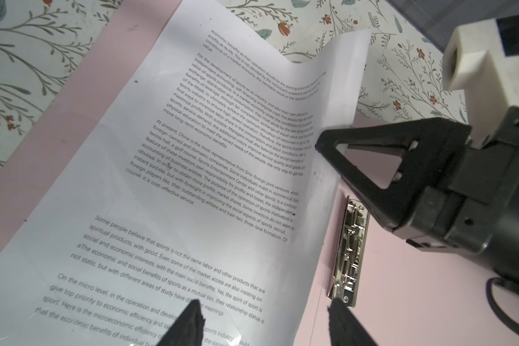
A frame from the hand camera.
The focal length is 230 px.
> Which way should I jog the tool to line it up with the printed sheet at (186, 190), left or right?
left
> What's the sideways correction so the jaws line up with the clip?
right: 8.6 cm
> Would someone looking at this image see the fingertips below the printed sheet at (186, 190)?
yes
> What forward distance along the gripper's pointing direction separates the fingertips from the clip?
10.9 cm
